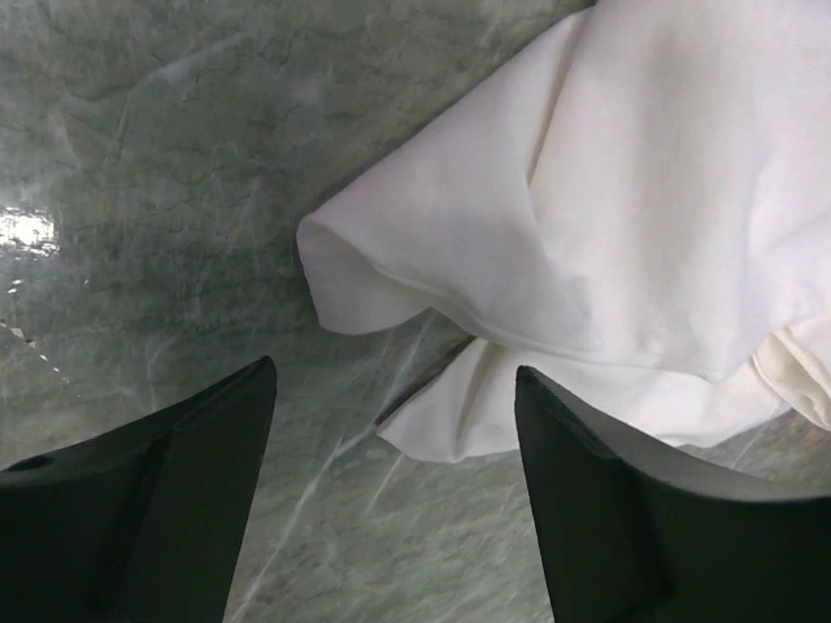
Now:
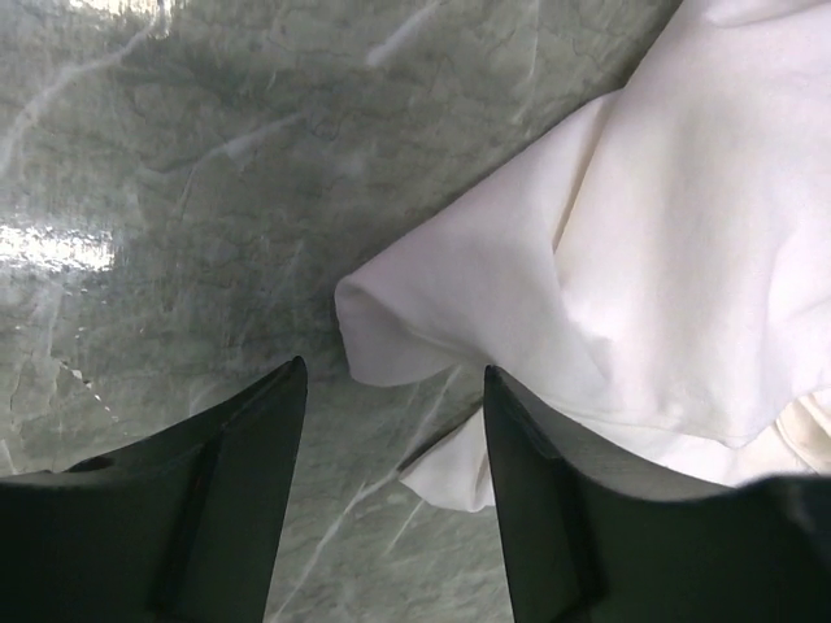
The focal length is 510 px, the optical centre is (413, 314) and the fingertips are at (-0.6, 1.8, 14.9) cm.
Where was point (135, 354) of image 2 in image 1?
[81, 309]
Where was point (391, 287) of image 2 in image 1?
[359, 226]
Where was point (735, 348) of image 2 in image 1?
[715, 280]
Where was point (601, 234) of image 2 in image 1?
[577, 163]
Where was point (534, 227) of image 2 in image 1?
[507, 158]
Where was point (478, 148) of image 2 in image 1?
[444, 73]
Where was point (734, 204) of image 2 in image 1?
[714, 123]
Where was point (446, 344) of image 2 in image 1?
[419, 285]
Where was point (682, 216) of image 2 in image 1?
[660, 139]
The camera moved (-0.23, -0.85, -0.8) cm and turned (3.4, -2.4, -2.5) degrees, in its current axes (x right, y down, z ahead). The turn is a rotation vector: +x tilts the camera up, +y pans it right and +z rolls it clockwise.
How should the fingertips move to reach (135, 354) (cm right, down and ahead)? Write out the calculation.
In image 1: (81, 309)
Lens distortion: small
Corrected for the turn = (81, 309) rotated by (-3.4, 2.4, 2.5) degrees = (110, 325)
Disparity in y = 325 - 354 = -29 px
Pixels from centre = 325 - 314 = 11 px
Depth = (focal length × move down - pixels from centre × move ahead) / disparity = (510 × (-0.85) - 11 × (-0.8)) / (-29) = (-433.5 - (-8.8)) / (-29) = -424.7 / (-29) = 14.6 cm
Right of the camera = (x - centre x) × depth / focal length = (135 - 413) × 14.6 / 510 = -8.0 cm
Down from the camera = (y - centre y) × depth / focal length = (354 - 314) × 14.6 / 510 = 1.1 cm
Offset = (right, down, depth) - fingertips = (-8.0, 1.1, 14.6) - (-0.6, 1.8, 14.9) = (-7.4, -0.7, -0.3) cm
Is that point where the fingertips would close? no
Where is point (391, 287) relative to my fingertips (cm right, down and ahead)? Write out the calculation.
In image 1: (359, 226)
Lens distortion: small
Corrected for the turn = (359, 226) rotated by (-3.4, 2.4, 2.5) degrees = (384, 255)
Disparity in y = 255 - 287 = -32 px
Pixels from centre = 255 - 314 = -59 px
Depth = (focal length × move down - pixels from centre × move ahead) / disparity = (510 × (-0.85) - (-59) × (-0.8)) / (-32) = (-433.5 - 47.2) / (-32) = -480.7 / (-32) = 15.0 cm
Right of the camera = (x - centre x) × depth / focal length = (391 - 413) × 15.0 / 510 = -0.6 cm
Down from the camera = (y - centre y) × depth / focal length = (287 - 314) × 15.0 / 510 = -0.8 cm
Offset = (right, down, depth) - fingertips = (-0.6, -0.8, 15.0) - (-0.6, 1.8, 14.9) = (0.0, -2.6, 0.1) cm
Is that point where the fingertips would close? no
